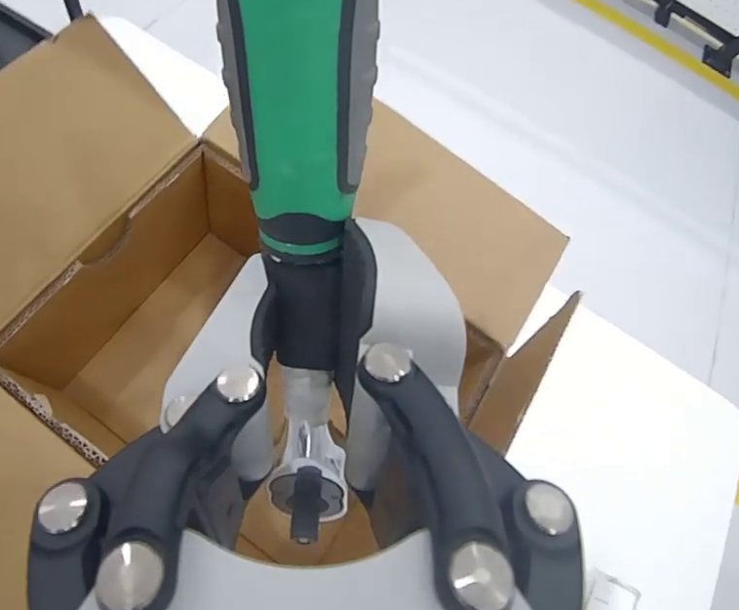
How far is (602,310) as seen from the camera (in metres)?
1.383

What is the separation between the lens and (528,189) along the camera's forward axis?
146.4 centimetres

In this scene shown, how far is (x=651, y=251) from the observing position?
4.967 ft

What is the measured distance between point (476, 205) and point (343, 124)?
328mm

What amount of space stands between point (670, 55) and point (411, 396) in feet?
7.961

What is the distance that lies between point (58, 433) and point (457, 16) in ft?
6.023

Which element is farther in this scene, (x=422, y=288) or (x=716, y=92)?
(x=716, y=92)

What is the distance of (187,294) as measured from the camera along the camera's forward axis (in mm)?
472

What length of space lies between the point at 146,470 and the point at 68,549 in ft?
0.044

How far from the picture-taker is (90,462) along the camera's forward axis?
293 millimetres

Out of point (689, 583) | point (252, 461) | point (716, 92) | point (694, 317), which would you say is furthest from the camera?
point (716, 92)

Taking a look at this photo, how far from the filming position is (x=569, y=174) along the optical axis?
5.026ft

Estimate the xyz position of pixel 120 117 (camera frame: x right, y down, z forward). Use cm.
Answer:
(-18.7, -13.5, 32.1)

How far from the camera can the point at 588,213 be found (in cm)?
149.6

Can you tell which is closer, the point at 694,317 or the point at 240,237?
the point at 240,237

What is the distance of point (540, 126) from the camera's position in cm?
156.7

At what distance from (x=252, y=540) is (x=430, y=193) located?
1.090 ft

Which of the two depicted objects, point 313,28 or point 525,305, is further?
point 525,305

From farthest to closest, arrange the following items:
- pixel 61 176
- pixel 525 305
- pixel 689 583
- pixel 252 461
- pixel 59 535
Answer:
pixel 689 583
pixel 525 305
pixel 61 176
pixel 252 461
pixel 59 535

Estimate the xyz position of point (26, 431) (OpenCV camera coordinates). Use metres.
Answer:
(-0.208, 0.080, 0.280)

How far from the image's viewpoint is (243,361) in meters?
0.093

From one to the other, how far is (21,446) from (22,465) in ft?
0.035

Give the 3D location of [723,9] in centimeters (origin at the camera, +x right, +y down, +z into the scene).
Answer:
(145.7, -117.8, 178.5)
